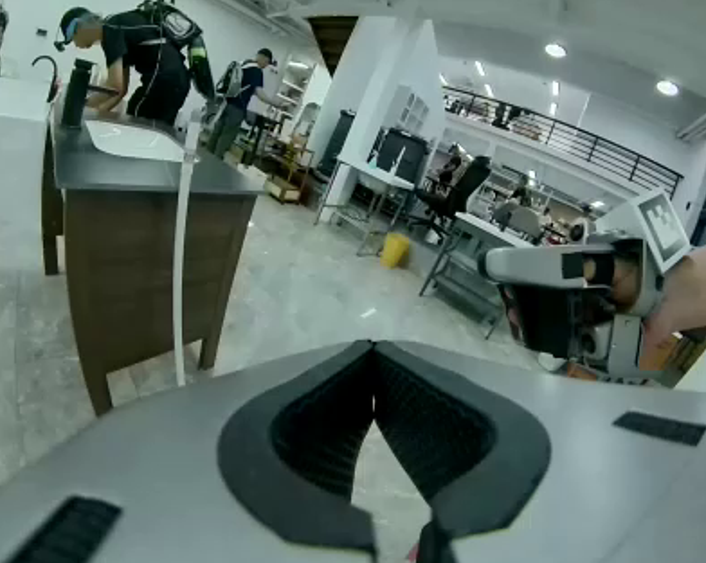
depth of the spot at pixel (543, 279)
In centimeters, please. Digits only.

17.4

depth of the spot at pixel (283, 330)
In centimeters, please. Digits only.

137.4

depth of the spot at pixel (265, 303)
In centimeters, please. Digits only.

148.3

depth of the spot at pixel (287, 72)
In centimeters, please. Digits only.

428.4

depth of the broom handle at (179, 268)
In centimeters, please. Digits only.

53.8

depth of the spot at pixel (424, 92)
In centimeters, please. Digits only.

384.8

